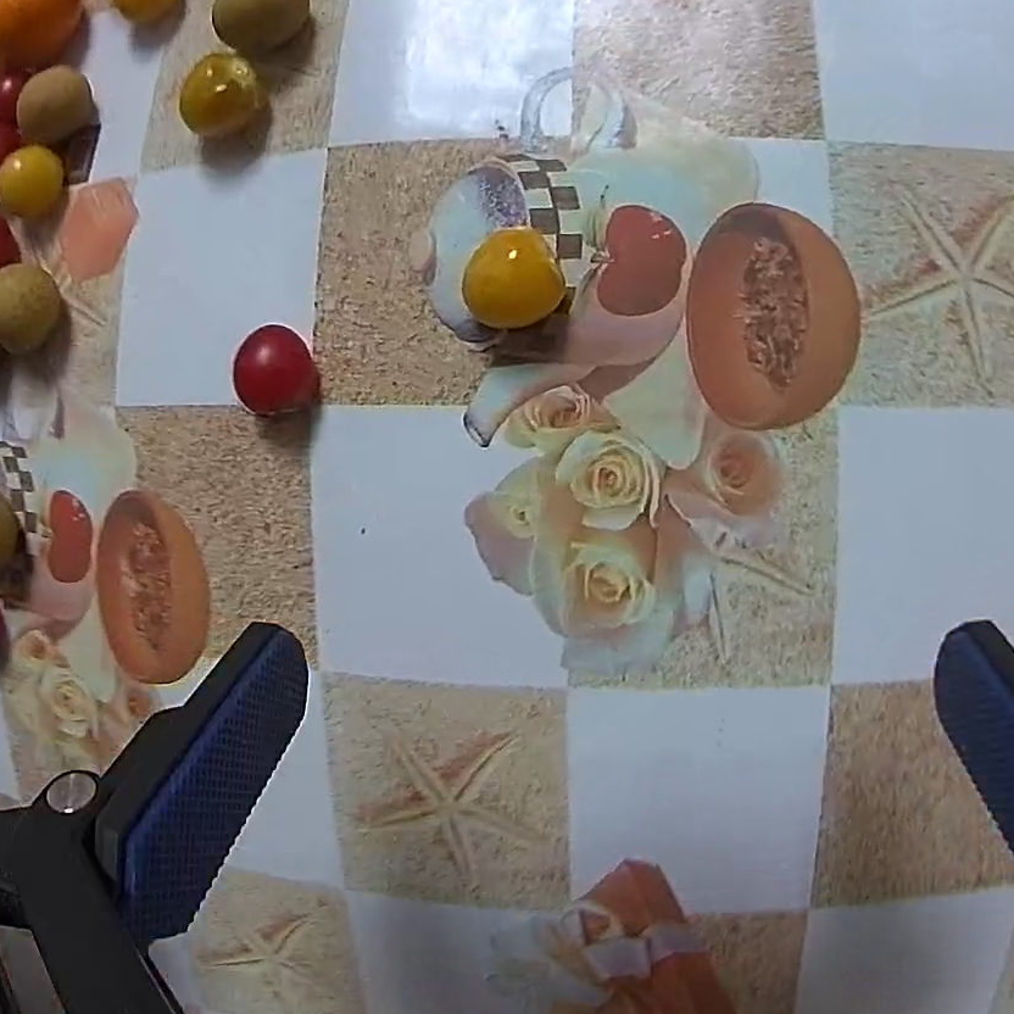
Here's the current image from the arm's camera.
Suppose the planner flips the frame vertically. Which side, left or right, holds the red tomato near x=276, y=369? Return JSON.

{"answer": "left"}

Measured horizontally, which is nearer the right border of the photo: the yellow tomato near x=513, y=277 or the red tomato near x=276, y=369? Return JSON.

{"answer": "the yellow tomato"}

